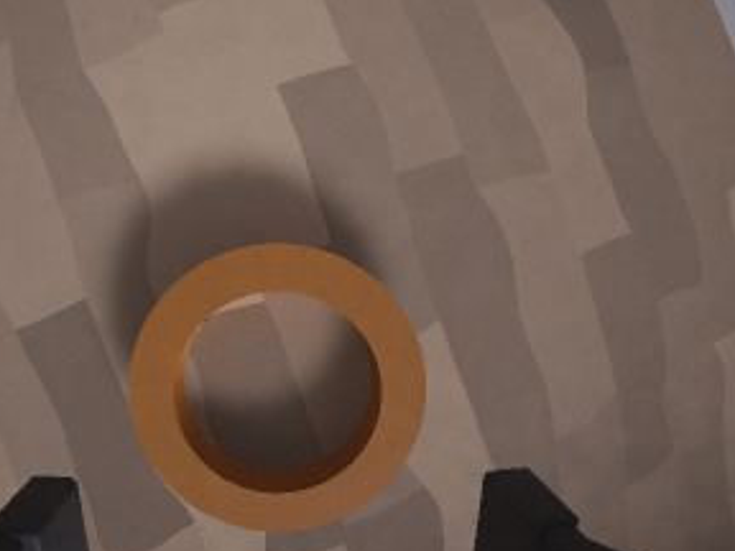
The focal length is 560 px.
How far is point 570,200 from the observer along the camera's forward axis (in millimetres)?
237

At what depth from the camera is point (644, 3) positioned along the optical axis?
241mm

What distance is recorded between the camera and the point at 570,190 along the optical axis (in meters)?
0.24

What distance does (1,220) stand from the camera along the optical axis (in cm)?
19.8

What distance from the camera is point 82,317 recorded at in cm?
20.6

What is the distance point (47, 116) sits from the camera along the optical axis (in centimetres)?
20.0

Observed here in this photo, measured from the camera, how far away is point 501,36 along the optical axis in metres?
0.23

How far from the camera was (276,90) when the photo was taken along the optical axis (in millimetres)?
215
